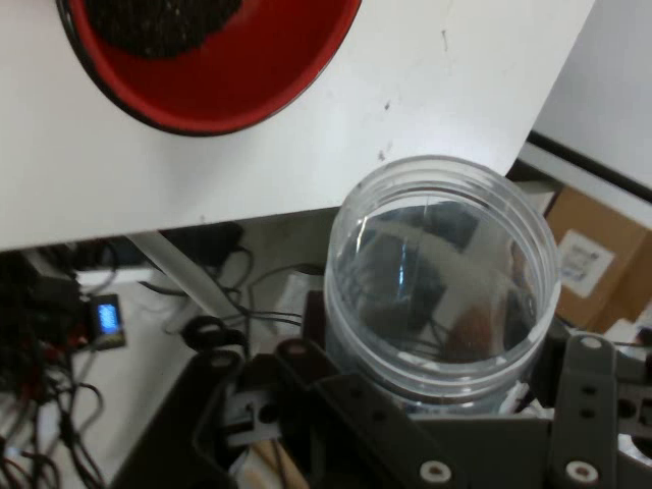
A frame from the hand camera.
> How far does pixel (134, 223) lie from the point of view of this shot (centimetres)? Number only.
35
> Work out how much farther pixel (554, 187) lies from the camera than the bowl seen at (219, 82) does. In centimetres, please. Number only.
89
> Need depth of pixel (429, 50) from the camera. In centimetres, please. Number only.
47
